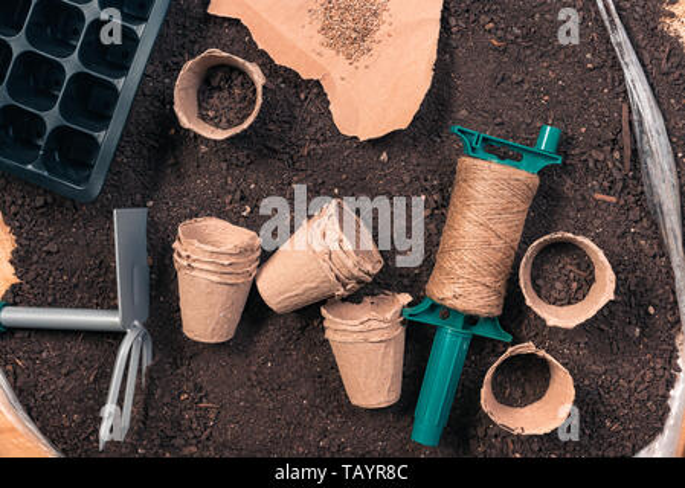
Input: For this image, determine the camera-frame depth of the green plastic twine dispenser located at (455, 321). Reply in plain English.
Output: Measured from the camera, the green plastic twine dispenser located at (455, 321) is 0.825 metres away.
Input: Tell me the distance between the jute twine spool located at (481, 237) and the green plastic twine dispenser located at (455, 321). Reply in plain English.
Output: A string stretched from the jute twine spool located at (481, 237) to the green plastic twine dispenser located at (455, 321) would measure 0.073 metres.
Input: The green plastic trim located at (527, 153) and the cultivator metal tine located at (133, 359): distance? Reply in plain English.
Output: Going straight from the green plastic trim located at (527, 153) to the cultivator metal tine located at (133, 359) covers 0.360 metres.
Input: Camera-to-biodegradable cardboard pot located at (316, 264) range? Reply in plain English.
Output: The biodegradable cardboard pot located at (316, 264) sits 0.799 metres from the camera.
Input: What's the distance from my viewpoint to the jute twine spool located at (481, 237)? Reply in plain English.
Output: The camera is separated from the jute twine spool located at (481, 237) by 0.804 metres.
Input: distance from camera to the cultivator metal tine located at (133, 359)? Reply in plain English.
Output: Relative to the camera, the cultivator metal tine located at (133, 359) sits at a depth of 0.830 metres.
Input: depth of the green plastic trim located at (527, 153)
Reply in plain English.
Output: The photo places the green plastic trim located at (527, 153) at a depth of 0.819 metres.
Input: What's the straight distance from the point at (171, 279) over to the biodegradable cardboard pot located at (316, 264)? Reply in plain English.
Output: The straight-line distance between the point at (171, 279) and the biodegradable cardboard pot located at (316, 264) is 0.141 metres.
